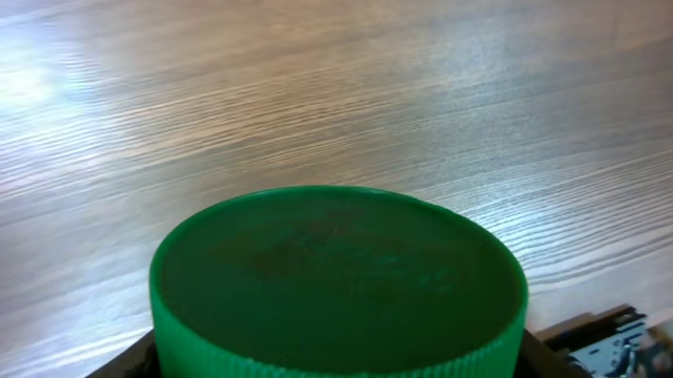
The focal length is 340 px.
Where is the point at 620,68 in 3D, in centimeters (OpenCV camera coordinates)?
(27.0, -11.6, 32.2)

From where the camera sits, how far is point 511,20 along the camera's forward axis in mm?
279

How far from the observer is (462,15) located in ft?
0.878

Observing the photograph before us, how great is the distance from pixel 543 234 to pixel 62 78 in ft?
1.468

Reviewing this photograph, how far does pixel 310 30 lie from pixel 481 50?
0.469 feet

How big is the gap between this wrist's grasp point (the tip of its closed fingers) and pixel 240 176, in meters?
0.193

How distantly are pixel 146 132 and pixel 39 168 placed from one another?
0.075 meters

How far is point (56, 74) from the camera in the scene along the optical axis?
0.216 meters

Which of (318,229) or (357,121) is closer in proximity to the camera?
(318,229)

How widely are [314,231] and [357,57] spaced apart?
0.217 m

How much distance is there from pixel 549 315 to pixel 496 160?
240mm

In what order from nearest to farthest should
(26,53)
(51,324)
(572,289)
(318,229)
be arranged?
(318,229) → (26,53) → (51,324) → (572,289)

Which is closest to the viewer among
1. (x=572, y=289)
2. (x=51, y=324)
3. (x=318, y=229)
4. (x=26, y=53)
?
(x=318, y=229)

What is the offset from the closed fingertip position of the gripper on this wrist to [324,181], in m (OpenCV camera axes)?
(-0.010, -0.041, 0.190)

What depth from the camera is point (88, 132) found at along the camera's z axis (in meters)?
0.232

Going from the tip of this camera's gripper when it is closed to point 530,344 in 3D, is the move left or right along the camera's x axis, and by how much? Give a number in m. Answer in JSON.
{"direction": "right", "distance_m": 0.037}

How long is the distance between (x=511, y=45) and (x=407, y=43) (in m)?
0.096

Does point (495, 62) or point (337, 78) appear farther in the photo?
point (495, 62)

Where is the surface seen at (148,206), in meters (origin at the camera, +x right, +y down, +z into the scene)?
(-0.143, 0.013, 0.258)

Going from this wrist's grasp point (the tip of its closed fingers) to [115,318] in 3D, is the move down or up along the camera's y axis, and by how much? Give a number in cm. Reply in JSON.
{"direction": "down", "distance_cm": 7.4}

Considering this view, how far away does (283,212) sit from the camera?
78 millimetres

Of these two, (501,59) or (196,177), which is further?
(501,59)

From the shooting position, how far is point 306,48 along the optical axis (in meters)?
0.248

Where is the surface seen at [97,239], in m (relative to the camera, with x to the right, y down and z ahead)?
(-0.182, 0.038, 0.257)

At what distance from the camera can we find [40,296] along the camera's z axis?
0.261 m

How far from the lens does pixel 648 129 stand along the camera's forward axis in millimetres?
357

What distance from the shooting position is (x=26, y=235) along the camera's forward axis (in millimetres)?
244
